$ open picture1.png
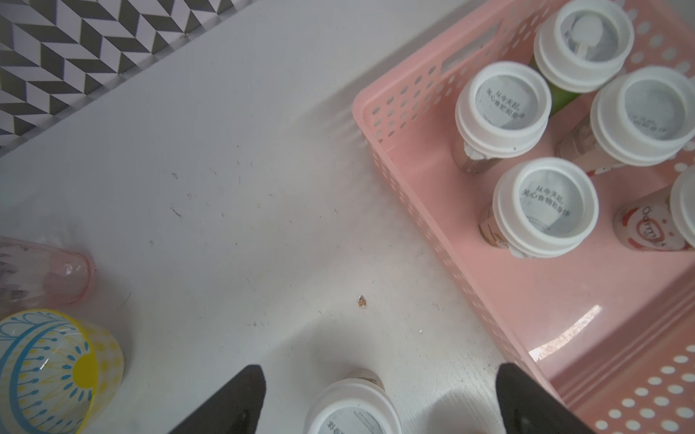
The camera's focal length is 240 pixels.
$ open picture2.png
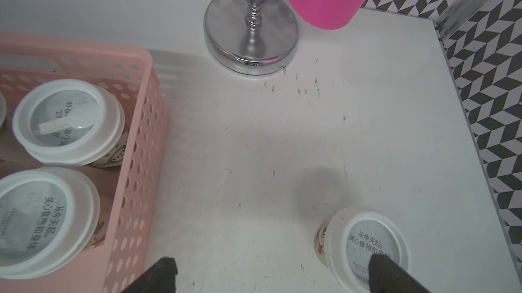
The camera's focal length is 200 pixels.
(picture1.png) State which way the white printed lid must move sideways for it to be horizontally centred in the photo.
left

